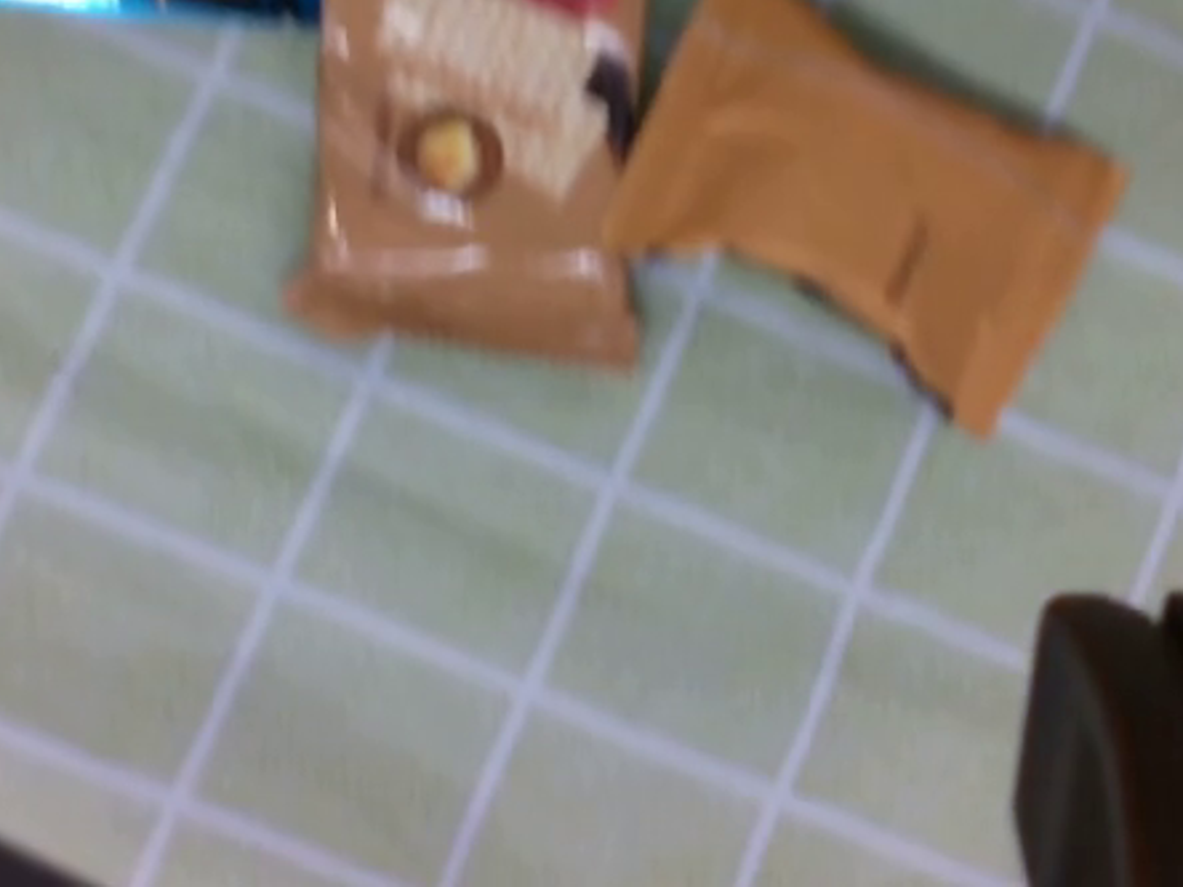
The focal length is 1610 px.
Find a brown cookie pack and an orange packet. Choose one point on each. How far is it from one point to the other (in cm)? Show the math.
Brown cookie pack: pixel (486, 59), depth: about 26.2 cm
Orange packet: pixel (872, 209), depth: about 26.6 cm
Difference across the image: about 6.8 cm
Depth difference = 26.6 - 26.2 = 0.4 cm
Distance = sqrt(difference across the image^2 + depth difference^2) = sqrt(6.8^2 + 0.4^2) = 6.8 cm
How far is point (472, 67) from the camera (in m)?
0.262
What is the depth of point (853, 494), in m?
0.283
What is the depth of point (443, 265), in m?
0.264
